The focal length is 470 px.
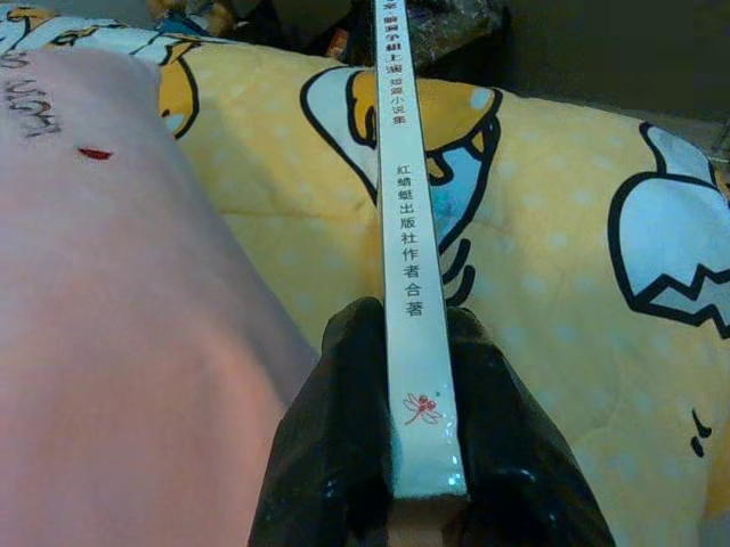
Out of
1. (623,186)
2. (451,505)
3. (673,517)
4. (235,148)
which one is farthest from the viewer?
(235,148)

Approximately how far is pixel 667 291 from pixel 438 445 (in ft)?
0.740

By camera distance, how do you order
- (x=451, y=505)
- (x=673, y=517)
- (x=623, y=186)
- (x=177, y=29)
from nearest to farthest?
(x=451, y=505) < (x=673, y=517) < (x=623, y=186) < (x=177, y=29)

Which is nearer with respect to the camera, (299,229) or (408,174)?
(408,174)

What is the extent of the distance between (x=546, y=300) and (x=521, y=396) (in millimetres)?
182

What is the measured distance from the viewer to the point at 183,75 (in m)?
0.409

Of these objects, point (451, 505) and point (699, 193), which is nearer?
point (451, 505)

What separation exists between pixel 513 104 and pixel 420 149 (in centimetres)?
25.1

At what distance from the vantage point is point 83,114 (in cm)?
21.8

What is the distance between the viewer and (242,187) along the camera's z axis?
311mm

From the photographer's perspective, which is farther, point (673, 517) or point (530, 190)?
point (530, 190)

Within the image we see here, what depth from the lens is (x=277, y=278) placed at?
26.8 centimetres

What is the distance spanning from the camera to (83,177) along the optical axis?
7.48 inches

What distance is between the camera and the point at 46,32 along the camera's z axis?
0.554 meters

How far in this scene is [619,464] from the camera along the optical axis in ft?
0.673

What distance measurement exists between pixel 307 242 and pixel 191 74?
0.237 meters

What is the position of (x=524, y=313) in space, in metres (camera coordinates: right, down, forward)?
(0.079, 0.020, 0.233)

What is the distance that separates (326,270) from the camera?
264 millimetres

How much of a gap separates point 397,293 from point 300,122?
0.929 ft

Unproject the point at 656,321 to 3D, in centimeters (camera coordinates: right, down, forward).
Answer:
(14.5, 2.4, 23.0)

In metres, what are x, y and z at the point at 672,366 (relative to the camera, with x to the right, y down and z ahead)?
(0.150, 0.046, 0.225)

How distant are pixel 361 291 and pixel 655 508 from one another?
6.67 inches

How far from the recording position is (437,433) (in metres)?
0.065
